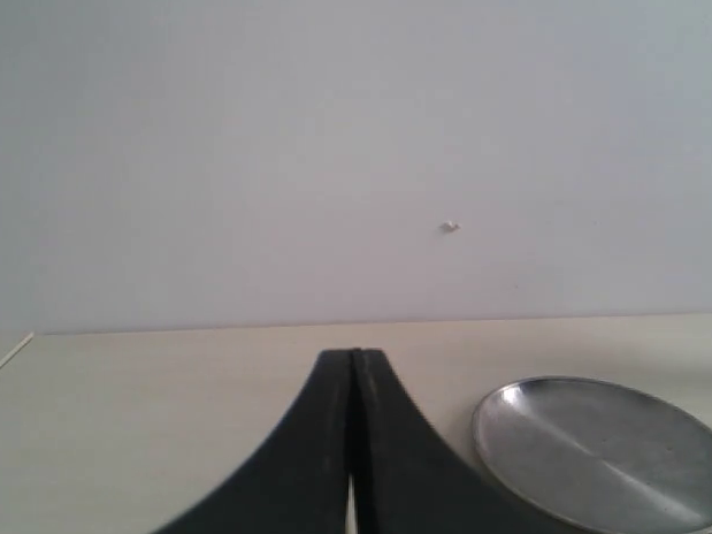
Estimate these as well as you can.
What depth would a depth sensor at the camera report for point (494, 525) in centimeters? Number only. Answer: 6.2
Depth of point (439, 32) from the viewer in centimeters? Number only. Answer: 59.3
Is point (656, 145) nearer to the camera than point (322, 424), or the other way round? Answer: point (322, 424)
what depth is point (253, 100) at
(in centimeters) Number only. Answer: 60.7
From the camera's point of view, is point (147, 168) more than 100 centimetres away? Reply YES or NO. Answer: NO
From where this photo was taken, how far away is point (158, 481) in centimeters? Number only. Answer: 45.5
